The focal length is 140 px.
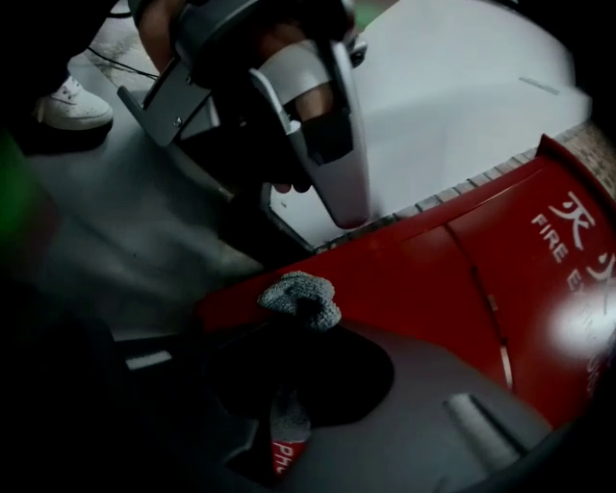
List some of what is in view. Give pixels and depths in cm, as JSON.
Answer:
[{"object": "grey cloth", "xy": [300, 298], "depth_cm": 9.9}]

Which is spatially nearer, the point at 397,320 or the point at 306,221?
the point at 397,320

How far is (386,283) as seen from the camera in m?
0.094

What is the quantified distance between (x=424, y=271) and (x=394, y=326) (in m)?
0.043

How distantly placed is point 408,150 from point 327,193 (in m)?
0.285

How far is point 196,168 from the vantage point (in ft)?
1.090

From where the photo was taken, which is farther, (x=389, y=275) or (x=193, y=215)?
(x=193, y=215)

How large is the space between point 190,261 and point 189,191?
0.178m

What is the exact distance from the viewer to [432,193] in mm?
283

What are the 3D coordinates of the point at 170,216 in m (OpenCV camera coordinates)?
(-0.273, -0.054, 0.231)

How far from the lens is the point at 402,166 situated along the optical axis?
9.60 inches

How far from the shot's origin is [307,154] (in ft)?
0.188

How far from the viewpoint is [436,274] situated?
78 mm

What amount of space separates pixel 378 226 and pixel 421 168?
16.7 cm

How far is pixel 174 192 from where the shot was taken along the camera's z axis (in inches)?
9.90

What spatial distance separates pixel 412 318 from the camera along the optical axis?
74 millimetres

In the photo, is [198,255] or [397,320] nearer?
[397,320]

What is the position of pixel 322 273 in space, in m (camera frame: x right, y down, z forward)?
(0.015, 0.027, 0.125)
